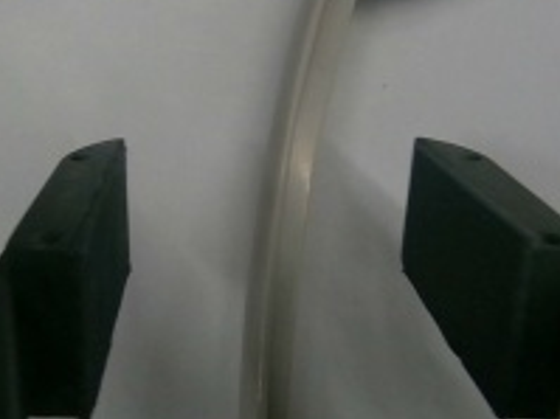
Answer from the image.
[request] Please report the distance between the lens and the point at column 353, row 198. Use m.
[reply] 0.128
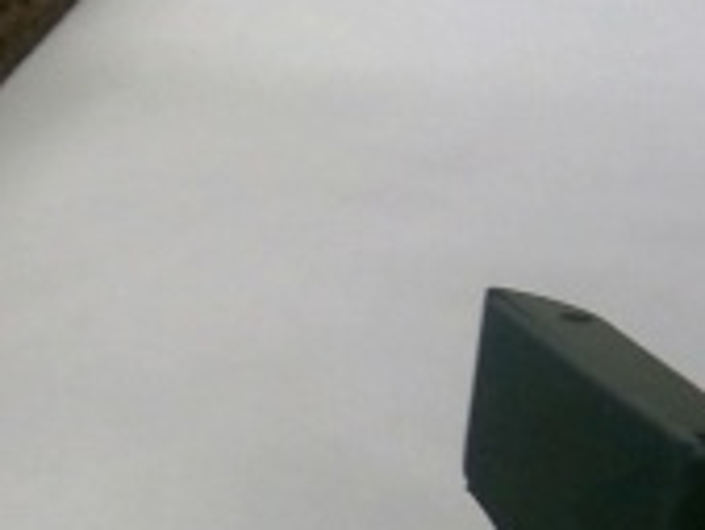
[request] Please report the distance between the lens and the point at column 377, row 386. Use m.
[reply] 0.246
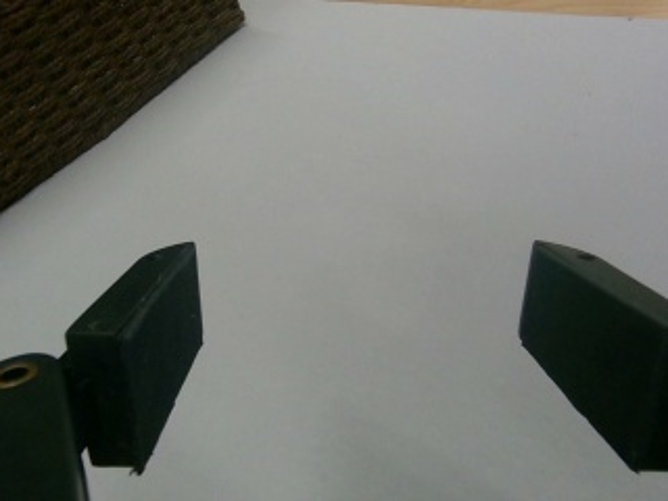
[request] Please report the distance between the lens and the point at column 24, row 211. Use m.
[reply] 0.324
